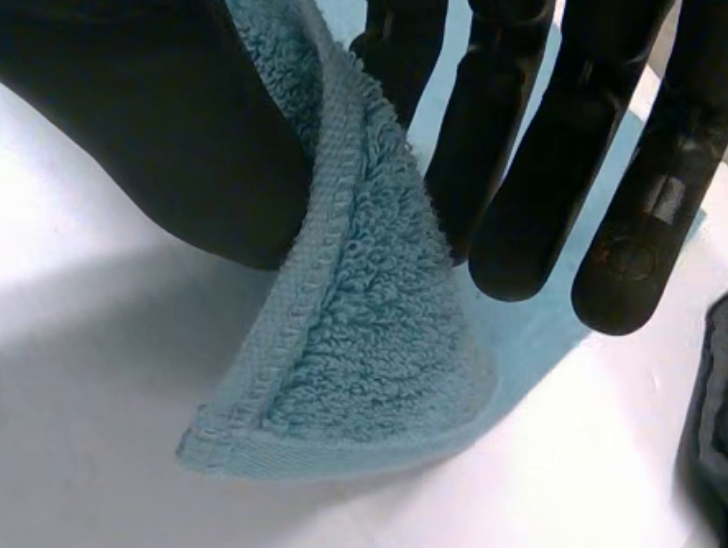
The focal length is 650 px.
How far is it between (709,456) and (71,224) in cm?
24.8

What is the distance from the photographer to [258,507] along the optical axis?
0.156 meters

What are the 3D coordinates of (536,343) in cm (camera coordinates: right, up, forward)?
(6.7, -2.7, 24.7)

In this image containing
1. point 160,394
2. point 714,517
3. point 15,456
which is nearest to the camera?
point 15,456

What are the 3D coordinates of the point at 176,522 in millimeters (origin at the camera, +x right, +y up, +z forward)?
(-42, -55, 144)

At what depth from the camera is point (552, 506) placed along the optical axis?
0.209 meters

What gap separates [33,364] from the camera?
0.483 feet

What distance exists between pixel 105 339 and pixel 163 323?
15 millimetres

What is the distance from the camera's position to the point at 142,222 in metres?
0.184

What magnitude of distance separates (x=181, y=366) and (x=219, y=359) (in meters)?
0.010

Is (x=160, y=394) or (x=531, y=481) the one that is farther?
(x=531, y=481)

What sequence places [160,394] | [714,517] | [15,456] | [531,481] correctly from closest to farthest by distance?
[15,456], [160,394], [531,481], [714,517]

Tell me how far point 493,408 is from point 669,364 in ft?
0.443

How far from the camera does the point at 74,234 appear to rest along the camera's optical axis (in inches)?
6.73

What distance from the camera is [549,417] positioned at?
23.2 centimetres

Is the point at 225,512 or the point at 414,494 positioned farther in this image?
the point at 414,494

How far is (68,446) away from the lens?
0.141 m

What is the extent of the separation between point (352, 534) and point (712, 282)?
1.057 ft

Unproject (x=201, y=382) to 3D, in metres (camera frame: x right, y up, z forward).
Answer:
(-0.041, -0.028, 0.166)

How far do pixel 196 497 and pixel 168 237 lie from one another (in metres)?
0.073

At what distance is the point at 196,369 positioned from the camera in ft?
0.550

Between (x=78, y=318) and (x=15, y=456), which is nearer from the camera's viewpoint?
(x=15, y=456)

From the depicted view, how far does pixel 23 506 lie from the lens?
0.131m
